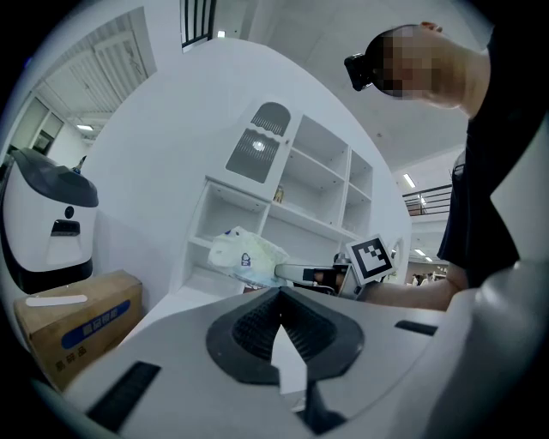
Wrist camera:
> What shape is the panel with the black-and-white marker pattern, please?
The marker panel is square.
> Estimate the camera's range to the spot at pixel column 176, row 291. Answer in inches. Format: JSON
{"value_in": 16.4}
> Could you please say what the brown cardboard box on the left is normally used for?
It is normally used for storing or shipping goods.
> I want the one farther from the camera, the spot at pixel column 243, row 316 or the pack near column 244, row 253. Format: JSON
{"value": "pack near column 244, row 253"}
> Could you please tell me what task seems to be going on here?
Handling a soft pack with a gripper
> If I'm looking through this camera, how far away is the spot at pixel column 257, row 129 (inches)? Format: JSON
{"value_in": 21.6}
